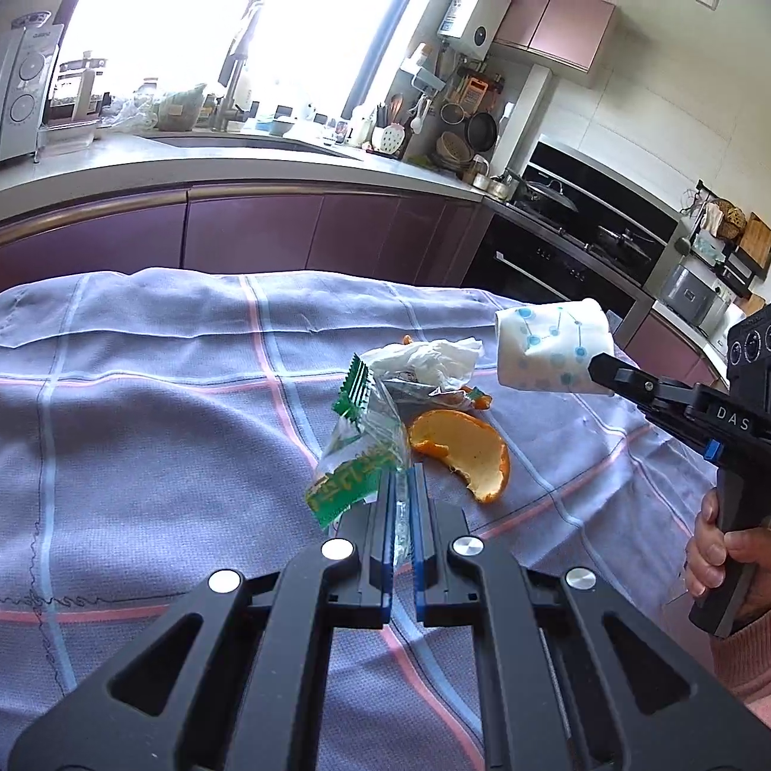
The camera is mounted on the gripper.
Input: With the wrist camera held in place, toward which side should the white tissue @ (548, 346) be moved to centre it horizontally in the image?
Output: left
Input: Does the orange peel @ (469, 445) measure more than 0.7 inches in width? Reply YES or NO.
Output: YES
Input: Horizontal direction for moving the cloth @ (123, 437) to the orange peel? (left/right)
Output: right
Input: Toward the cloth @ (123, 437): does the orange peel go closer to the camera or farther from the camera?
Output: closer
